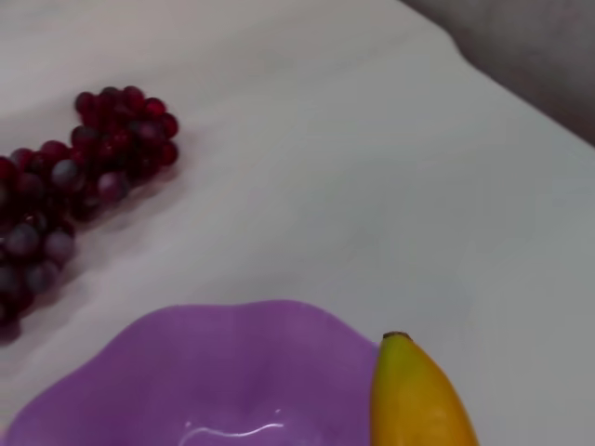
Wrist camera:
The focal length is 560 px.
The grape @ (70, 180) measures 1.9 cm across.
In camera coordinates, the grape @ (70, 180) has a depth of 33.6 cm.
